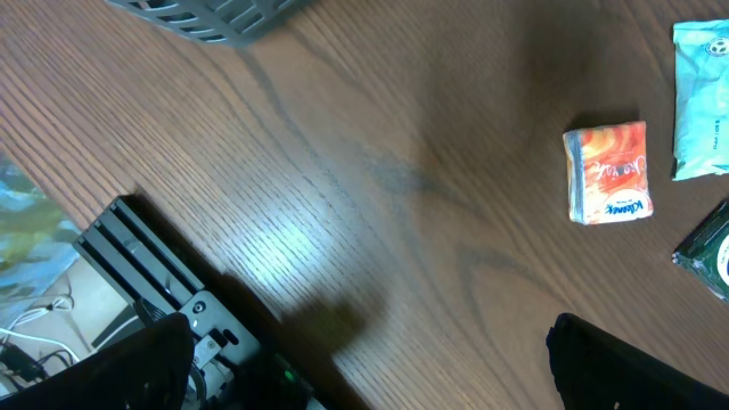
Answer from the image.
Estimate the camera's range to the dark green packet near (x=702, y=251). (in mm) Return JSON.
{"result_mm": 287}
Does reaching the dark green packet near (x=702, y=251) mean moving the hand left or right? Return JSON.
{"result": "right"}
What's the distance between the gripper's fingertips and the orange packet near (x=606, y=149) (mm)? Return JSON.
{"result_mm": 259}
